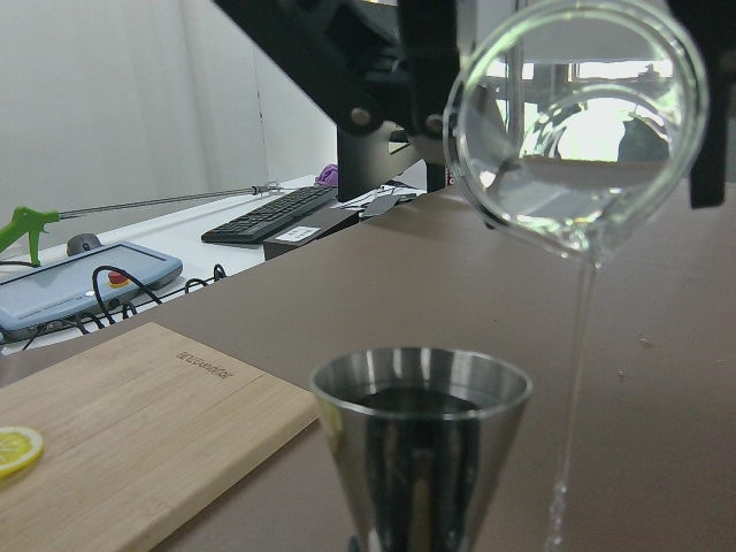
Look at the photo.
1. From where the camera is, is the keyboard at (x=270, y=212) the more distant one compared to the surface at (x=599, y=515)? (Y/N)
Y
